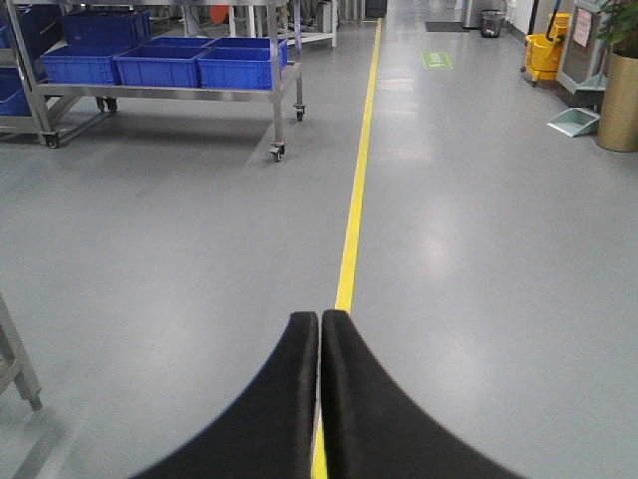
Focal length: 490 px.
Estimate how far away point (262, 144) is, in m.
3.052
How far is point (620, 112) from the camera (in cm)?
282.6
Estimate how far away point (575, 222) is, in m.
2.224
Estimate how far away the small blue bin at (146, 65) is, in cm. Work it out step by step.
Actual span ≈ 45.2 cm
Opposite edges: (117, 65), (195, 67)
Span in pixels = √((195 - 117)² + (67 - 65)²) = 78 px
Depth = focal length × actual span / span in pixels = 490 × 45.2 / 78 = 283.9 cm
